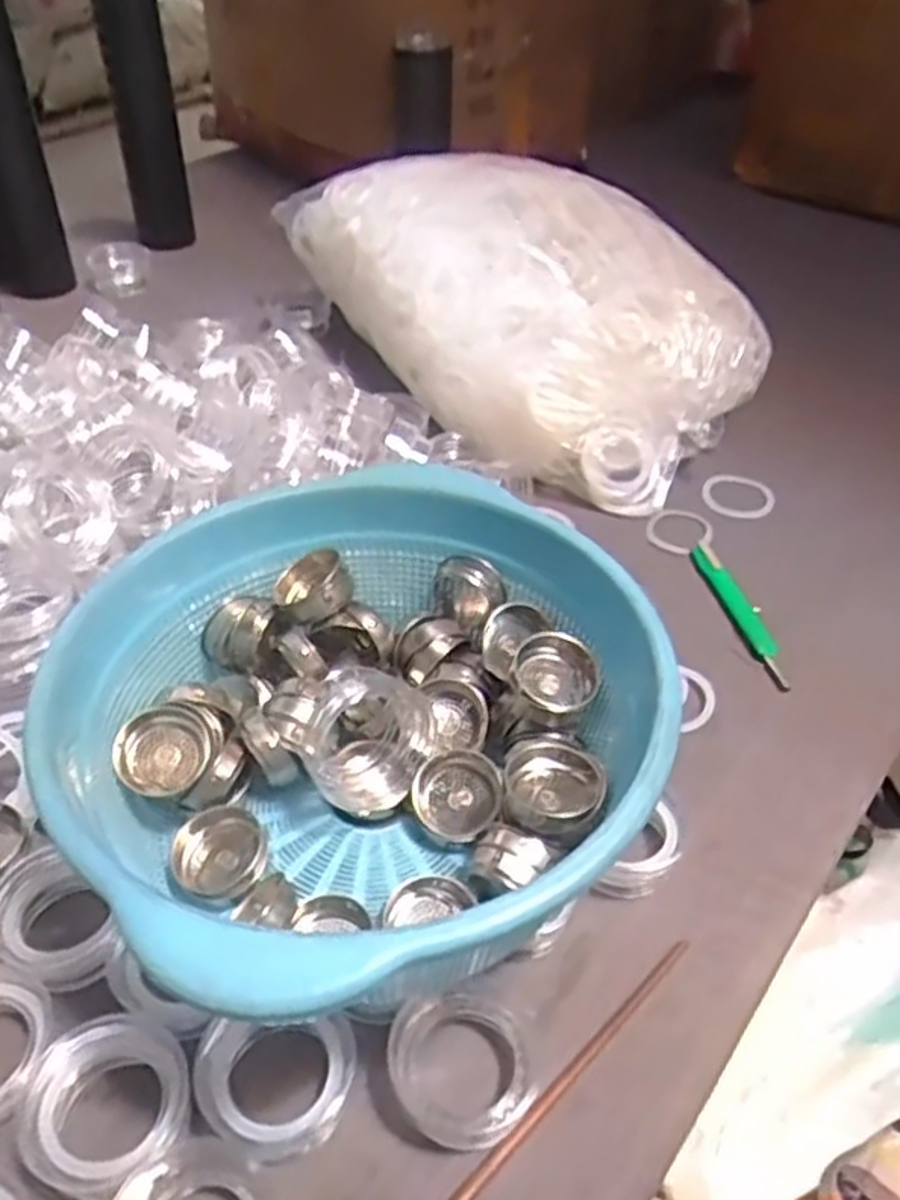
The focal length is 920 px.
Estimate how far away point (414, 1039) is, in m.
0.40
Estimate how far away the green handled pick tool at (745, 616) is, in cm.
66.2
